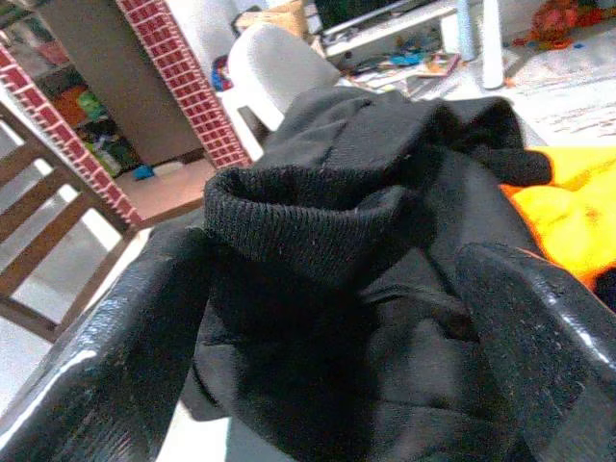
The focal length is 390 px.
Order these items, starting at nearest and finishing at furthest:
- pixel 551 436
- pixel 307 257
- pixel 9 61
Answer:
pixel 551 436 → pixel 307 257 → pixel 9 61

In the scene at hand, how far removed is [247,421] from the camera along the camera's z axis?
111 mm

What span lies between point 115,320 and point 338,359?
0.244 feet

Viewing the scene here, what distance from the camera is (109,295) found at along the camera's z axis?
0.220 feet

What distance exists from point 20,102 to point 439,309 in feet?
3.580

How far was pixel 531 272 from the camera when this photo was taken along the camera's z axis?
0.074 metres

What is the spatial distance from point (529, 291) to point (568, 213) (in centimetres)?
15.5

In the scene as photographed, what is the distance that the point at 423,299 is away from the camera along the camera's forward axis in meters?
0.114

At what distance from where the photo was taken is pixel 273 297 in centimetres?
10.8

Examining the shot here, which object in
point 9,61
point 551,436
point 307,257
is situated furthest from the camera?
point 9,61

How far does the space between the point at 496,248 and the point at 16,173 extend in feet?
3.380

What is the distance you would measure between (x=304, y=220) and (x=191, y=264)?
0.028 metres

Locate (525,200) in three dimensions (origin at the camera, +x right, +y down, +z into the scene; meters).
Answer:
(0.115, -0.016, 0.211)

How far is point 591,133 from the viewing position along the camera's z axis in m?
1.204

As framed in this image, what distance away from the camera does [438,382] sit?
10.8 cm

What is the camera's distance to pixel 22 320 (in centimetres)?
75.6

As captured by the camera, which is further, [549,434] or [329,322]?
[329,322]

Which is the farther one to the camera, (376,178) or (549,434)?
(376,178)

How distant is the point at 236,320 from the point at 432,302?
0.186 feet

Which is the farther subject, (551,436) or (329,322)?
(329,322)

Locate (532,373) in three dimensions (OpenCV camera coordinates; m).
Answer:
(0.041, 0.027, 0.073)

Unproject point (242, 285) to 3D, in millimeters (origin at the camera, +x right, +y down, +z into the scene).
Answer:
(-19, 14, 104)

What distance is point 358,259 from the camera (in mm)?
110
